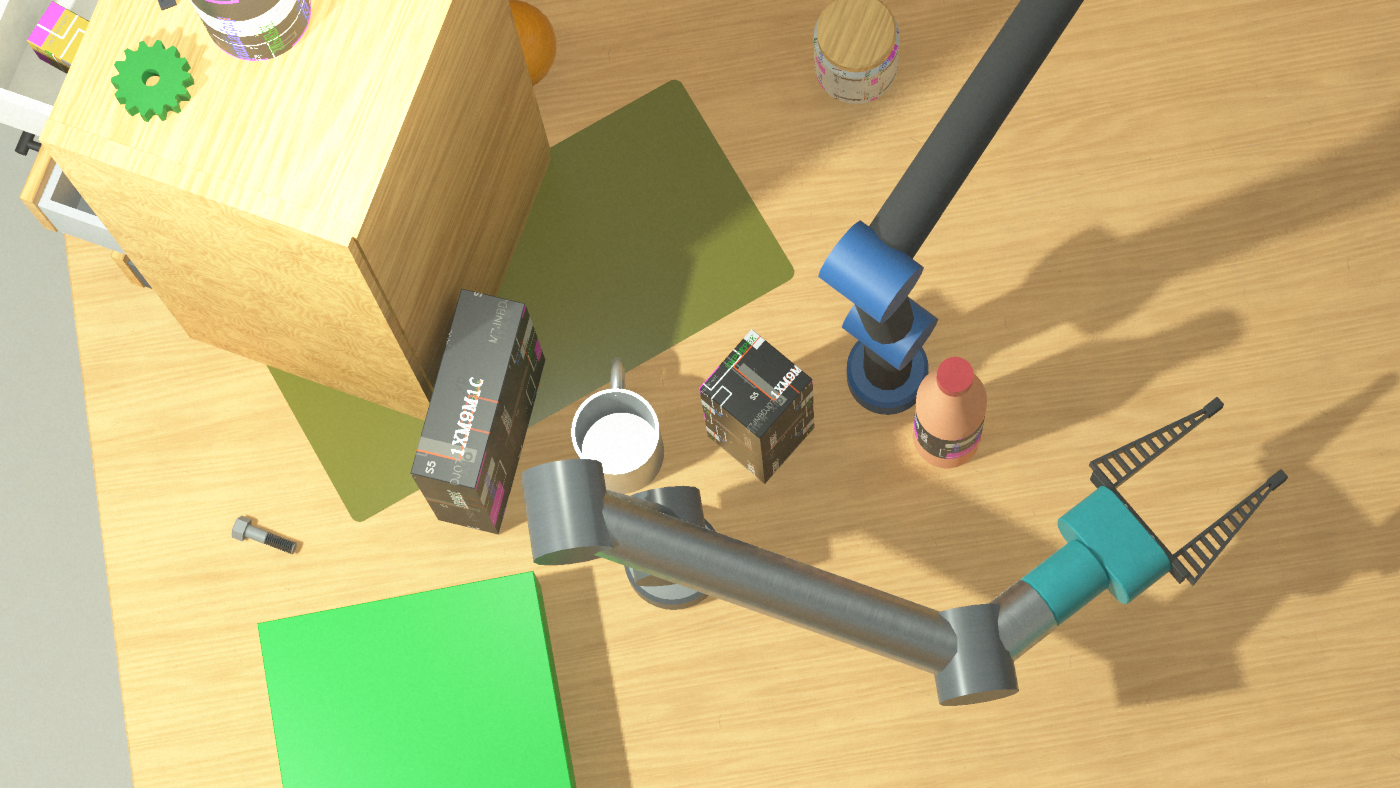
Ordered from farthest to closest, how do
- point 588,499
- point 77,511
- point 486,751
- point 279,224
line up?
1. point 77,511
2. point 486,751
3. point 588,499
4. point 279,224

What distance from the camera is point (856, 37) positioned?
9.834 ft

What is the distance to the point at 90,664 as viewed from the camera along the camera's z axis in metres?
3.859

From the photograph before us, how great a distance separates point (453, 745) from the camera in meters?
2.890

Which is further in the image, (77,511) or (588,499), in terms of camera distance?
(77,511)

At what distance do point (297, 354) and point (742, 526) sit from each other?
419mm

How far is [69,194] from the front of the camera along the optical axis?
2921 mm

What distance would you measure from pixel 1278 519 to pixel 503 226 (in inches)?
28.63

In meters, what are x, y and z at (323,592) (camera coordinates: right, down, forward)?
(-0.333, 0.175, 3.004)

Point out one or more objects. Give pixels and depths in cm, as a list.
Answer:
- jar [856, 50]: 299.5 cm
- gear [147, 68]: 247.8 cm

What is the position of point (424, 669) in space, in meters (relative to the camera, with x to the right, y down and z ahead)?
(-0.236, 0.236, 2.906)

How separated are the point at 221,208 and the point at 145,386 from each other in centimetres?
60.1

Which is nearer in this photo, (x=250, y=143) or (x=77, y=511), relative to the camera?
(x=250, y=143)

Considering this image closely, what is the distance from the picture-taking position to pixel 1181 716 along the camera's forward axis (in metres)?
2.947

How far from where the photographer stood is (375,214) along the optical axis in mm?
2491

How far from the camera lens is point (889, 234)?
2.587 metres

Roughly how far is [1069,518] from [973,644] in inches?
5.56

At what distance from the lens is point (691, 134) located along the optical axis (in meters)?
3.086
